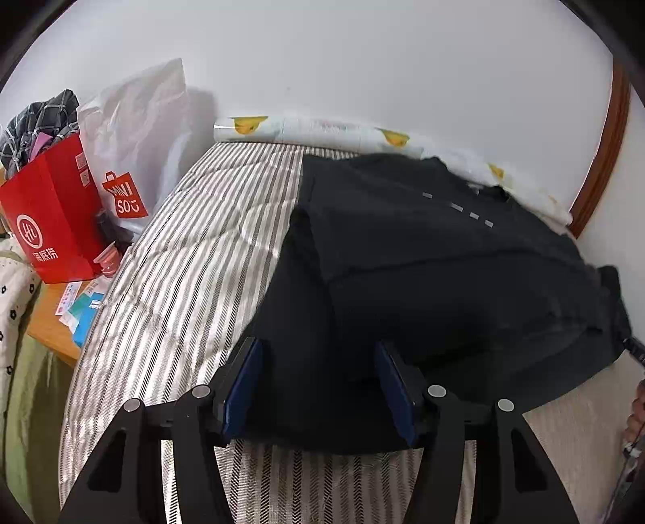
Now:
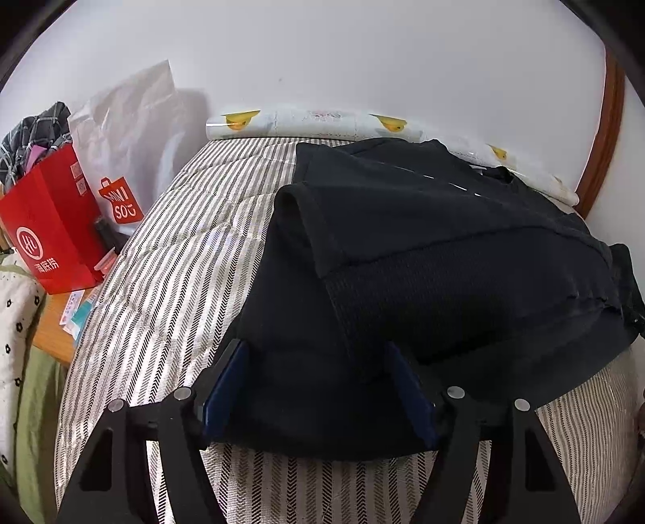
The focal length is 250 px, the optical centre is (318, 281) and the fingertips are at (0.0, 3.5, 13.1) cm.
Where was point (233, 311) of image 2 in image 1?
[244, 317]
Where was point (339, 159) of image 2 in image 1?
[343, 175]
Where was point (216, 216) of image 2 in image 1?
[225, 222]
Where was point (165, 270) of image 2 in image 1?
[176, 273]
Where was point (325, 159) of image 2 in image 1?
[330, 173]
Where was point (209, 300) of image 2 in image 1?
[220, 306]
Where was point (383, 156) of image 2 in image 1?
[385, 173]
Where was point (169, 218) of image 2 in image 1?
[179, 220]
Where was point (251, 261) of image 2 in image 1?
[260, 270]
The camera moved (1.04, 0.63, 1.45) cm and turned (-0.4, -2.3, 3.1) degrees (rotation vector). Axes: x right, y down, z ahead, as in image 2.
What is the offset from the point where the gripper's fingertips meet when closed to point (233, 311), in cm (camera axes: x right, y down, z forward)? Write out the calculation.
Match in image 1: (244, 317)
Lens distortion: small
Without the rotation = (244, 317) rotated by (0.4, 2.3, -3.1) degrees = (257, 318)
Disparity in x = 257 - 233 = 24 px
Pixels from centre = 257 - 318 = -61 px
Depth = (focal length × move right - pixels from centre × move ahead) / disparity = (250 × 1.04 - (-61) × 1.45) / 24 = (260 - (-88.45)) / 24 = 348.45 / 24 = 14.5 cm
Right of the camera ≈ -5.2 cm
Down from the camera ≈ 1.8 cm
Offset = (right, down, depth) - fingertips = (-5.2, 1.8, 14.5) - (0.0, 3.5, 13.1) = (-5.2, -1.7, 1.4) cm
Is that point where the fingertips would close? no
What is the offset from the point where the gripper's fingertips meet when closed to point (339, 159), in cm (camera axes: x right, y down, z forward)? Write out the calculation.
Match in image 1: (343, 175)
Lens distortion: too large to triangulate
Depth ≈ 23.0 cm
Right of the camera ≈ 2.1 cm
Down from the camera ≈ -12.3 cm
Offset = (right, down, depth) - fingertips = (2.1, -12.3, 23.0) - (0.0, 3.5, 13.1) = (2.1, -15.8, 9.9) cm
Is that point where the fingertips would close? no
